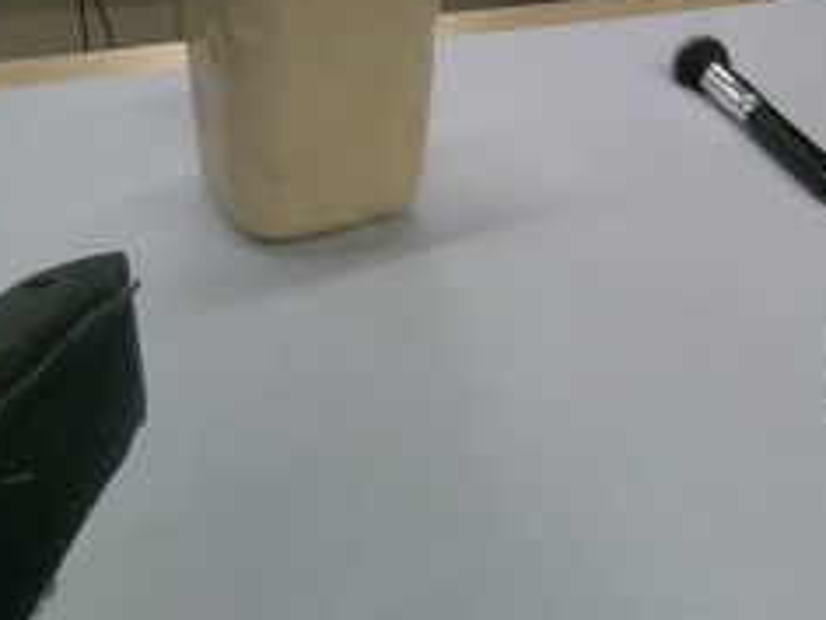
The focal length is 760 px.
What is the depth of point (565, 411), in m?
0.24
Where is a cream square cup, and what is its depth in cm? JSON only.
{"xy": [309, 68], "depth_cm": 25.8}
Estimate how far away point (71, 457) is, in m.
0.07
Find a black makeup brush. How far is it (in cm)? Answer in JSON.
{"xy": [757, 120], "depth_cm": 40.7}
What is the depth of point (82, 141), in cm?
35.8
